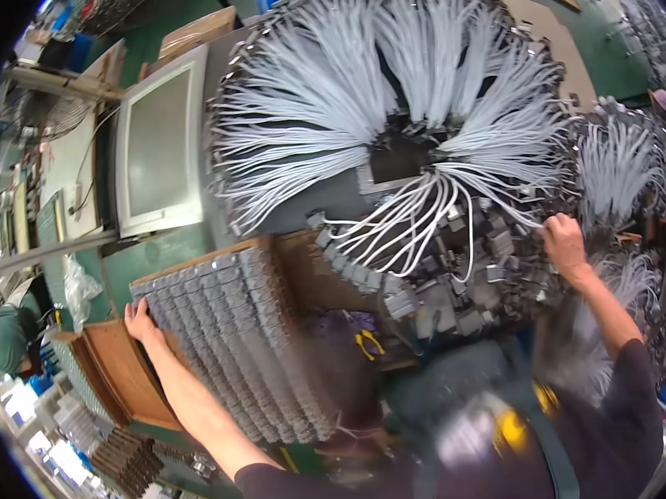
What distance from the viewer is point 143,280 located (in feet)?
1.571

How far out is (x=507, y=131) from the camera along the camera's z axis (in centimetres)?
37.8

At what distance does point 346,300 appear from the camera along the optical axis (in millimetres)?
588

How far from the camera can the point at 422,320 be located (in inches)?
19.93

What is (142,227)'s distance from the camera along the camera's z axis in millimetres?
612

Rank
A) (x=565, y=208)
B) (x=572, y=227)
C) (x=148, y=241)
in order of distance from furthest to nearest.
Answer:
(x=148, y=241), (x=565, y=208), (x=572, y=227)

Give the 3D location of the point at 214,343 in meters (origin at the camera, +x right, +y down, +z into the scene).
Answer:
(-0.247, 0.192, 0.465)

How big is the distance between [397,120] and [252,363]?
2.064 ft

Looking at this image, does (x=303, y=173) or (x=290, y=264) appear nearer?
(x=303, y=173)

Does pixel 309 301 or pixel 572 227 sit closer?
pixel 572 227

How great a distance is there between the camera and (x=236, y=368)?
47.4 centimetres

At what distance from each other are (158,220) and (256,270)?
0.416m

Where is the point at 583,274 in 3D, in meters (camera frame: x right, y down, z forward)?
(0.422, 0.045, 0.277)

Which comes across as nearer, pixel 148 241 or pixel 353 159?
pixel 353 159

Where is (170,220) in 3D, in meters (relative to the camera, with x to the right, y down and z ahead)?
(-0.442, -0.076, 0.594)

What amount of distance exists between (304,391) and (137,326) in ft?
1.307

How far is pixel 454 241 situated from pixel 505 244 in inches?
4.61

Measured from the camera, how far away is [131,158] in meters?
0.622

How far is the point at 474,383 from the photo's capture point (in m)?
0.345

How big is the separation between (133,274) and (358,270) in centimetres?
69.7

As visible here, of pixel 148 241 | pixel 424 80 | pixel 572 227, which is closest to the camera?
pixel 572 227

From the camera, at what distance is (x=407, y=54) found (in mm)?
370

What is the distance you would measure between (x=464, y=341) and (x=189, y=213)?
2.489 feet
